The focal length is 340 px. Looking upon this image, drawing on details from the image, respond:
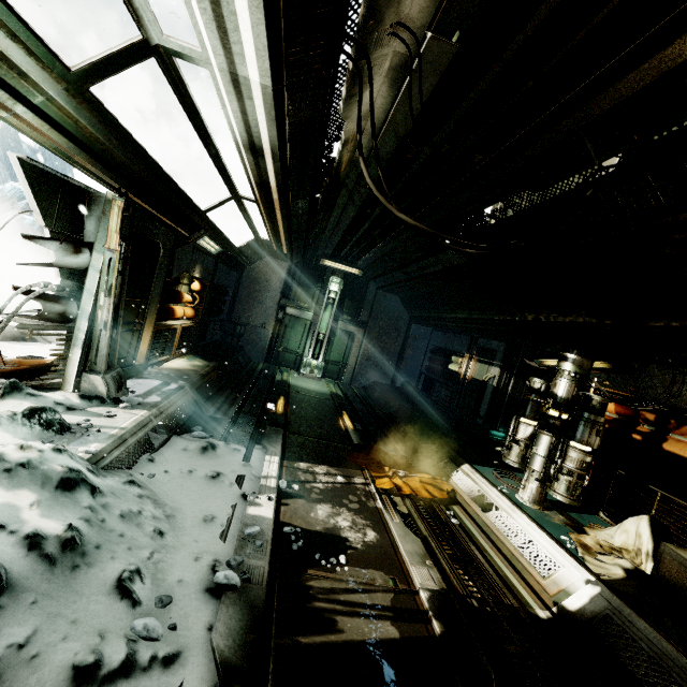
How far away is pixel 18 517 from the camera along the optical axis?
7.61 ft

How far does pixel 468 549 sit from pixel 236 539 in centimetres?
290

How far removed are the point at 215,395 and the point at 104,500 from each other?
468 cm

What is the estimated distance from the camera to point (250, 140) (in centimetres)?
386

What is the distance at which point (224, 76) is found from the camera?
284 cm

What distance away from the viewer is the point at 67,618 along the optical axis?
80.6 inches

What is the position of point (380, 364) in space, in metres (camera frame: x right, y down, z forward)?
(1.53, 0.87, 14.23)

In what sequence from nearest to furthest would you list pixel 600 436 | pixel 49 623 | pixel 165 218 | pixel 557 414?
pixel 49 623, pixel 600 436, pixel 557 414, pixel 165 218

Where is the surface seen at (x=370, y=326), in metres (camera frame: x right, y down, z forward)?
(1.12, -0.68, 14.02)

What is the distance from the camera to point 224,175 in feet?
17.2

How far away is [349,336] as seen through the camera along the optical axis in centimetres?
1397

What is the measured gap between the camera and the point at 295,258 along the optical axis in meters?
12.5

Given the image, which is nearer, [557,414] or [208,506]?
[208,506]

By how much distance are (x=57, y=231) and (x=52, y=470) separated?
9.89 feet

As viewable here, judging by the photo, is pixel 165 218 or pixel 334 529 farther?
pixel 165 218

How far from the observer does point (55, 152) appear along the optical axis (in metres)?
3.18

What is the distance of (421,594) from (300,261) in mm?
11805

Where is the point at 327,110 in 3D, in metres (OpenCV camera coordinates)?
(-0.15, -2.31, 3.40)

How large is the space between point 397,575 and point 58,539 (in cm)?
298

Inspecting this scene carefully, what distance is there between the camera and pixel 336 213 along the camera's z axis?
304 inches

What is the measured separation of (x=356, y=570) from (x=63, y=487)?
8.91 ft

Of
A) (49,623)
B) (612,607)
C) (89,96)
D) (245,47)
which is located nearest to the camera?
(49,623)

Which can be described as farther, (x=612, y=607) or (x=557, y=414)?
(x=557, y=414)
